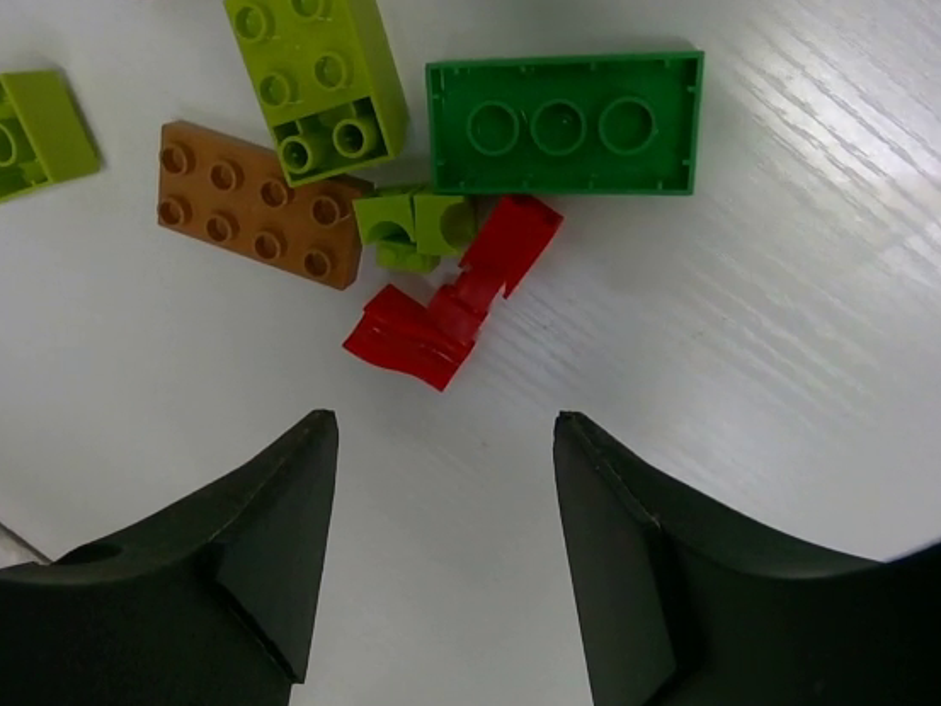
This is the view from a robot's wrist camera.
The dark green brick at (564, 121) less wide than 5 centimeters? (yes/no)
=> yes
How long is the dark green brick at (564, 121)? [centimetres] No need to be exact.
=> 6 centimeters
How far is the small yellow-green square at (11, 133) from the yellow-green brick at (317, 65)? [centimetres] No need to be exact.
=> 10 centimeters
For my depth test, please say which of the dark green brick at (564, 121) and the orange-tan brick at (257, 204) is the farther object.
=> the orange-tan brick
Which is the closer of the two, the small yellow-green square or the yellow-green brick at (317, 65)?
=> the yellow-green brick
